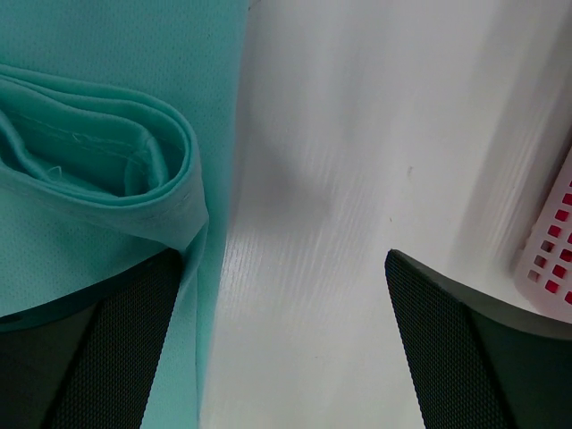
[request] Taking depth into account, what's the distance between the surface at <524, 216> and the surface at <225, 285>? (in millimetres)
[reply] My estimate is 202 millimetres.
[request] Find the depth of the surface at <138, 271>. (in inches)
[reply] That's 4.5 inches.
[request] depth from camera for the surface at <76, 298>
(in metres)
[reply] It's roughly 0.091 metres from the lens.
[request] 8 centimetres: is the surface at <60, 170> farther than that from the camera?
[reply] Yes.
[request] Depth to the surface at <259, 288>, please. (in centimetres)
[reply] About 17.8 centimetres from the camera.
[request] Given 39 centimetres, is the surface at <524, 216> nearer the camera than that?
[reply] Yes.
